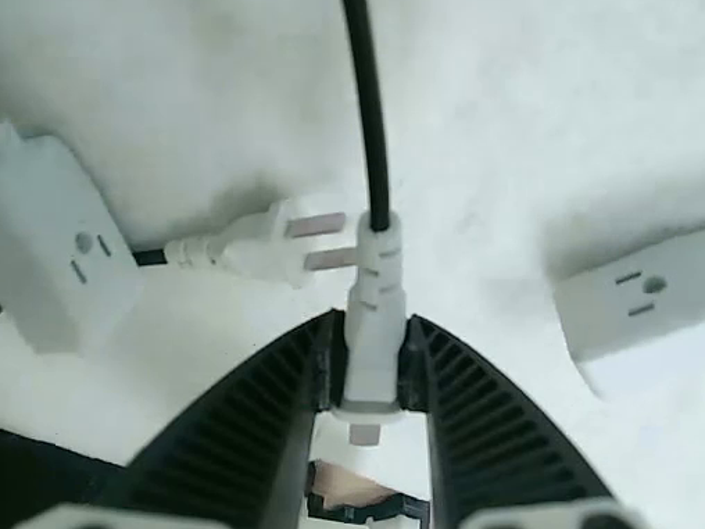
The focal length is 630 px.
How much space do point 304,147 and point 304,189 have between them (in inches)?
0.48

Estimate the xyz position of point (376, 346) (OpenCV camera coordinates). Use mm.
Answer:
(5, 16, 123)

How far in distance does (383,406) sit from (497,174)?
6.3 cm

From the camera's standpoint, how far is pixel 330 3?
0.415 ft

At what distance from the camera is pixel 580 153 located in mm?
143

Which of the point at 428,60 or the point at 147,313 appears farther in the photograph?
the point at 147,313

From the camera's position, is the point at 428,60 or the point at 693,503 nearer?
the point at 428,60

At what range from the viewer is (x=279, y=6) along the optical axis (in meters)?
0.128

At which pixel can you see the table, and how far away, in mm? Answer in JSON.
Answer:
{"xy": [611, 50], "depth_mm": 126}

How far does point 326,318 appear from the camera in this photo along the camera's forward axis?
12.9 cm

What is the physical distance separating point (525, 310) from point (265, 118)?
9.0 centimetres

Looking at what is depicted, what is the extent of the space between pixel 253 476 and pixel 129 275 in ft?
0.310

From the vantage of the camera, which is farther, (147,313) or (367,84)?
(147,313)

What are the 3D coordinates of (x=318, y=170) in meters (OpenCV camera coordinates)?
(-0.008, -0.023, 0.155)

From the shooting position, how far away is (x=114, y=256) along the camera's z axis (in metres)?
0.164

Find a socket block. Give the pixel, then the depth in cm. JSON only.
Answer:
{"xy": [35, 238], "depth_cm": 14.2}

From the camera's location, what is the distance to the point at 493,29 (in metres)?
0.126

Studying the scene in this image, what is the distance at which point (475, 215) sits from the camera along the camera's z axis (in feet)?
0.521

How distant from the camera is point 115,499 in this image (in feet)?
0.274
